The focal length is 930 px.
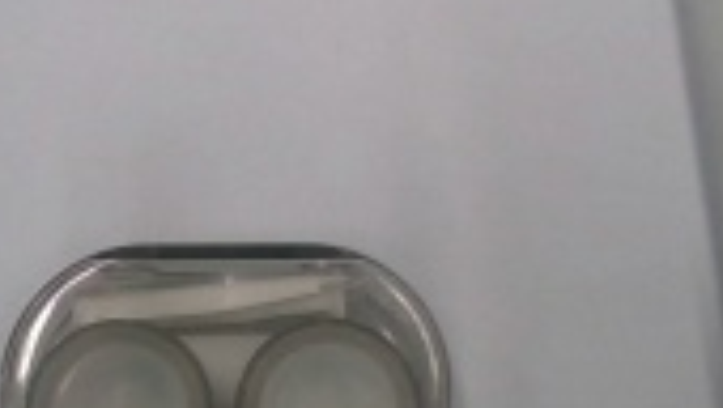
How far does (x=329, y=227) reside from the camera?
0.158 m

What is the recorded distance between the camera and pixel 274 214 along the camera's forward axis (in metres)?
0.157

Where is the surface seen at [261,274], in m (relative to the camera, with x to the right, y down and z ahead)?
(-0.015, 0.010, 0.137)

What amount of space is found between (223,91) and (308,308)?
46mm

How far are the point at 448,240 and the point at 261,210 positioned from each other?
0.032 metres

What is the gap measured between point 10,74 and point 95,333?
2.22 inches

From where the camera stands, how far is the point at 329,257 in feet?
0.454

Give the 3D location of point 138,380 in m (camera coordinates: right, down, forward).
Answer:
(-0.032, 0.025, 0.129)

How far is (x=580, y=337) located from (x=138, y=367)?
0.073 metres

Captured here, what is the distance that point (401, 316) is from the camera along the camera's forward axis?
0.451 ft

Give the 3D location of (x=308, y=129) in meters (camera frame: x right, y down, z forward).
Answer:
(-0.010, -0.013, 0.162)

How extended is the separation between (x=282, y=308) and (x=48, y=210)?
0.047 m

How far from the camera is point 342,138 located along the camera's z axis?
0.162m

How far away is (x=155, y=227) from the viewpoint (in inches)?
6.08

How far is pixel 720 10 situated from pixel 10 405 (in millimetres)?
141

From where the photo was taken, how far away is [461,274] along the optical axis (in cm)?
15.8

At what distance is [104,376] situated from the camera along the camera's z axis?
0.128m

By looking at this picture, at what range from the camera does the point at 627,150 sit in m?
0.167
